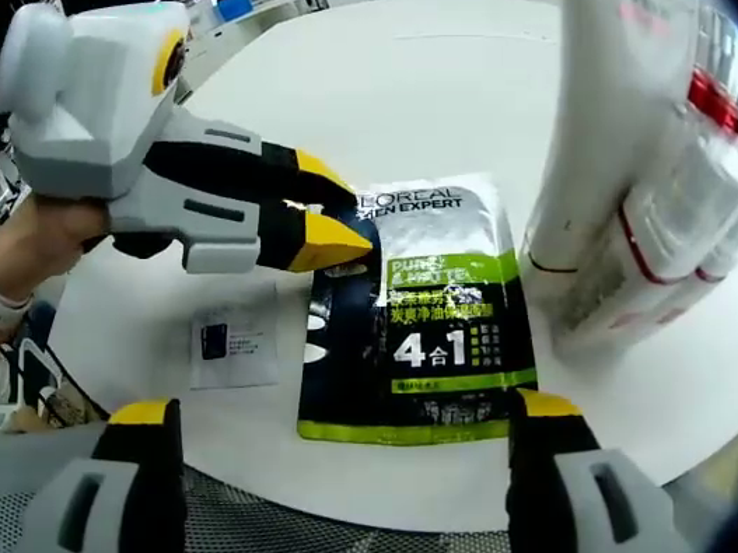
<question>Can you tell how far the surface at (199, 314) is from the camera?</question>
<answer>17.7 centimeters</answer>
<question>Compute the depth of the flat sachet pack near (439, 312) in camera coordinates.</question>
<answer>14.4 centimeters</answer>
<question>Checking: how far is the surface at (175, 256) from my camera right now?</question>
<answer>21.1 centimeters</answer>
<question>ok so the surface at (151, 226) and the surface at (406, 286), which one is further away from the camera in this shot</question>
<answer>the surface at (406, 286)</answer>
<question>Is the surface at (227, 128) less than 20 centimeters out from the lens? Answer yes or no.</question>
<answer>yes</answer>
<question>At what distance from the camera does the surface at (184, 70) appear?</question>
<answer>185.8 centimeters</answer>
